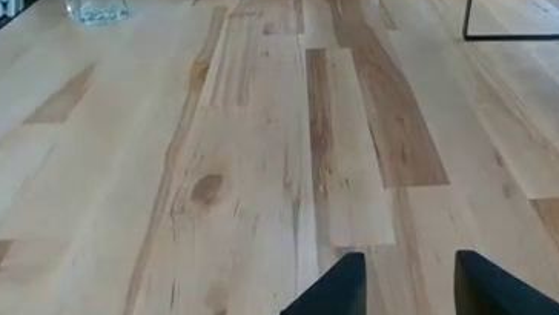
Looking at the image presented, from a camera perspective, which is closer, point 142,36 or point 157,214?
point 157,214

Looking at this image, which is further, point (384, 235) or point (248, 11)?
point (248, 11)

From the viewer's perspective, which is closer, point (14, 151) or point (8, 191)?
point (8, 191)

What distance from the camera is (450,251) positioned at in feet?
0.85

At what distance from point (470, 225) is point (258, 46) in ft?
1.02

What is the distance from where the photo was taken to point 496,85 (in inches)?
16.48

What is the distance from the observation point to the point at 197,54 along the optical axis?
0.50 m

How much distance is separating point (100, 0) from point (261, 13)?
6.81 inches

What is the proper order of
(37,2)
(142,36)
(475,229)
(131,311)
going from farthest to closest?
(37,2) → (142,36) → (475,229) → (131,311)

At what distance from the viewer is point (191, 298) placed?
249mm

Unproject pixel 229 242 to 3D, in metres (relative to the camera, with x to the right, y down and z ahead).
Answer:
(-0.026, 0.047, 0.282)

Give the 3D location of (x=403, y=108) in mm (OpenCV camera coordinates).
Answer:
(100, -40, 395)

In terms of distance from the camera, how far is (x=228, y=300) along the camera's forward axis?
247mm

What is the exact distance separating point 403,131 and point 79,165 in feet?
0.74

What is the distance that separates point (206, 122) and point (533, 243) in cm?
24.9

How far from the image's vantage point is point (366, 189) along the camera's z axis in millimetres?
310

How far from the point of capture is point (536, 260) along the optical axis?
24.6 centimetres

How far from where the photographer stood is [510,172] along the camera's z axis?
12.32 inches

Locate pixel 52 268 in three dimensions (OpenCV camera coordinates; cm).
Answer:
(-11.5, 5.8, 27.7)

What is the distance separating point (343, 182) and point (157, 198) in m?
0.12

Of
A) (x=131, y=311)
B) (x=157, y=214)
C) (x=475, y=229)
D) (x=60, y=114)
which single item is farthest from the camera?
(x=60, y=114)

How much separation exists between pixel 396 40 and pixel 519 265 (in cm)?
32.1

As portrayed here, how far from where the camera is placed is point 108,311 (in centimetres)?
24.8
